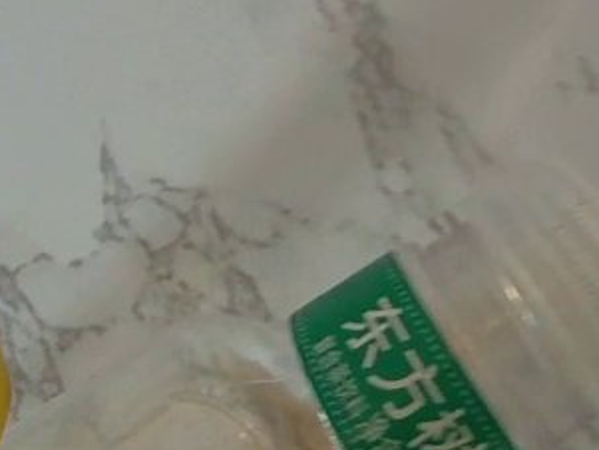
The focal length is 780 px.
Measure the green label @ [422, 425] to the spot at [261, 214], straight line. 2.3 inches
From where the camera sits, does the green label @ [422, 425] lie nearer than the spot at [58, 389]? yes
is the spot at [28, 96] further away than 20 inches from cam no
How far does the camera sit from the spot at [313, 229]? 6.0 inches
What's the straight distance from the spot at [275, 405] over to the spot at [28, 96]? 3.1 inches
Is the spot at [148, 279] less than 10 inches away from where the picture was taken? yes
